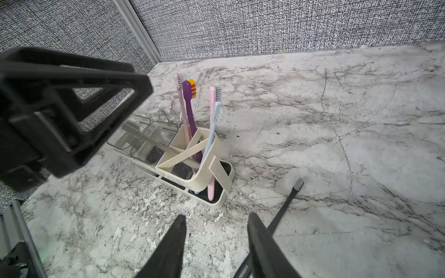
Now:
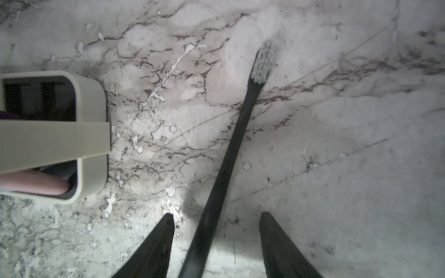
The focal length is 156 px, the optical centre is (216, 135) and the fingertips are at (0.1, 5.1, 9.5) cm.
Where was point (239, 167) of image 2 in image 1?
[282, 221]
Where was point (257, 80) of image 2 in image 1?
[295, 189]
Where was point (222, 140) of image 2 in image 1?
[277, 207]
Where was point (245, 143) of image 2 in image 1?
[287, 212]
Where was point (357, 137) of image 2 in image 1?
[336, 227]
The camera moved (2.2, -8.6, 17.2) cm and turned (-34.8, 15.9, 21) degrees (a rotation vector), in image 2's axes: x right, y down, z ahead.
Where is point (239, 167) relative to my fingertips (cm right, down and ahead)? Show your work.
In image 1: (282, 221)
Lens distortion: small, but non-square pixels can throw off triangulation
Depth ~ 9.8 cm
Right of the camera = (x - centre x) * depth / focal length = (239 - 216) * 9.8 / 156 = 1.4 cm
Down from the camera = (y - centre y) * depth / focal length = (167 - 135) * 9.8 / 156 = 2.0 cm
From the fingertips = (right, down, depth) - fingertips = (1.4, 2.0, 9.8) - (0.1, 5.1, 9.5) = (1.3, -3.1, 0.3) cm
Between the fingers? no
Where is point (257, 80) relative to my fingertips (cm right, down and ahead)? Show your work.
In image 1: (295, 189)
Lens distortion: small, but non-square pixels can throw off triangulation
Depth ~ 9.4 cm
Right of the camera ~ 2.4 cm
Down from the camera ~ -3.1 cm
From the fingertips = (right, down, depth) - fingertips = (2.4, -3.1, 9.4) - (0.1, 5.1, 9.5) = (2.3, -8.2, -0.1) cm
Between the fingers? no
